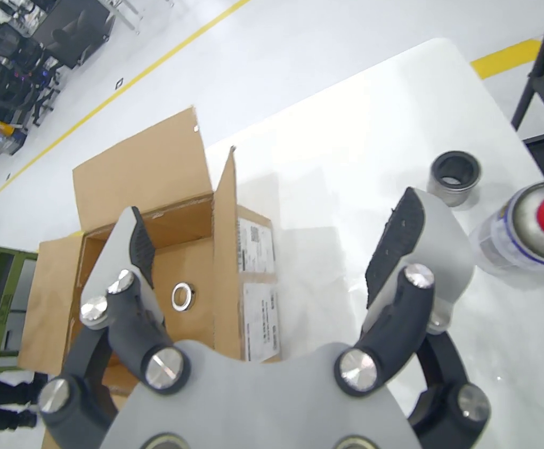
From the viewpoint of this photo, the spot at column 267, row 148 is 0.501 m away.
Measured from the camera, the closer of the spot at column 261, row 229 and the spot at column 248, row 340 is the spot at column 248, row 340.
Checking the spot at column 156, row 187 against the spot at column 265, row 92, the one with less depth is the spot at column 156, row 187.
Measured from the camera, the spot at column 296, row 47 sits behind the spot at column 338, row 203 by 0.940 m.
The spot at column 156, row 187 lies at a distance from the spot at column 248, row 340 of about 0.241 m.
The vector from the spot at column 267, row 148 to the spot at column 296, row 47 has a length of 1.221 m.
